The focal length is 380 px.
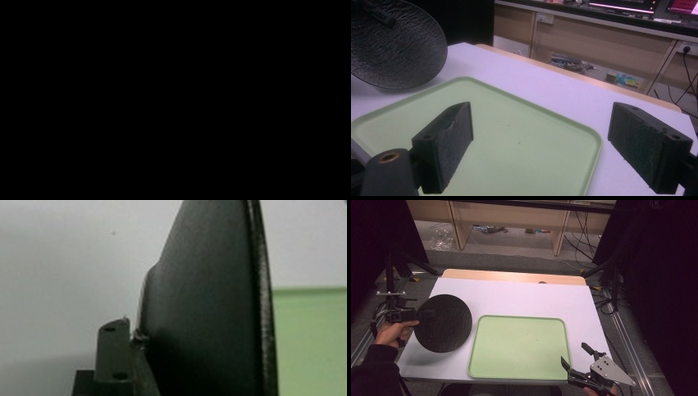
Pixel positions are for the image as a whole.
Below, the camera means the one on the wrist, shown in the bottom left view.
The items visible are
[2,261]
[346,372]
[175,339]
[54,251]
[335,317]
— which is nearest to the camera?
[175,339]

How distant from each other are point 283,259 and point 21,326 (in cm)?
34.7

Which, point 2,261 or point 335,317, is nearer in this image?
point 2,261

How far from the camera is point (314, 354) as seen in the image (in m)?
0.41

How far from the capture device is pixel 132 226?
1.126 ft

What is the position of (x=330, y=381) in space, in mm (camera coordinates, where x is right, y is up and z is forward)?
(159, -86, 405)

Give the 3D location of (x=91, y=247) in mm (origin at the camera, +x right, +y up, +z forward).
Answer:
(-66, 40, 299)

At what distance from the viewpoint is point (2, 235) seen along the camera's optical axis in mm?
253

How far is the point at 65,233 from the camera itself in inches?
11.42

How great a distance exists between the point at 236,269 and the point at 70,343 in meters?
0.20

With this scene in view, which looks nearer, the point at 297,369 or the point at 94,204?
the point at 94,204

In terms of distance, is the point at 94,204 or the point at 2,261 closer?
the point at 2,261

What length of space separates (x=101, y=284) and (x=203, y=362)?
0.23 metres

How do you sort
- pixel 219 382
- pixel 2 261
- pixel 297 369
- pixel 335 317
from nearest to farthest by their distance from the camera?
pixel 219 382 → pixel 2 261 → pixel 297 369 → pixel 335 317

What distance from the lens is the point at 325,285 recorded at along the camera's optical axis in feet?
1.59

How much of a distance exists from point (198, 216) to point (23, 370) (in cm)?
16.8

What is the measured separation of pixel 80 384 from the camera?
0.302ft

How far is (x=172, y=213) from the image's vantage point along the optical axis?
392 mm

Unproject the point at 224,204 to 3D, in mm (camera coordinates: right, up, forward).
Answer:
(10, 18, 77)

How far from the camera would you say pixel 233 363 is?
62 mm

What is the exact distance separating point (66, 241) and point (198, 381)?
0.24m

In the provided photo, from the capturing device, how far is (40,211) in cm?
28.6

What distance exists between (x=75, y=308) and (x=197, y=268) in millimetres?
191
